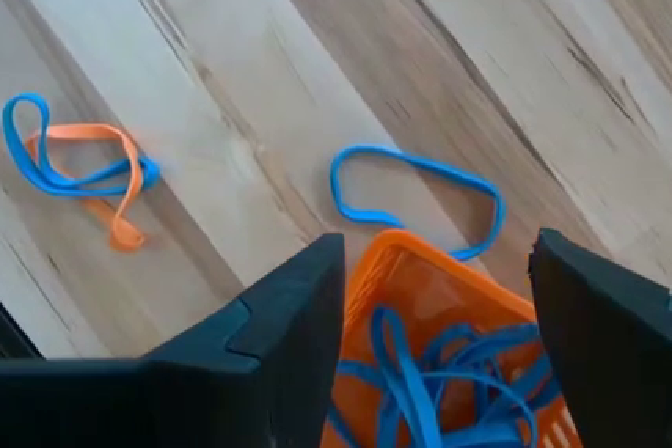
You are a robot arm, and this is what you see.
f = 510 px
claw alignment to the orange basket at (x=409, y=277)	6 mm to the left / 60 mm down.
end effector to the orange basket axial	82 mm.
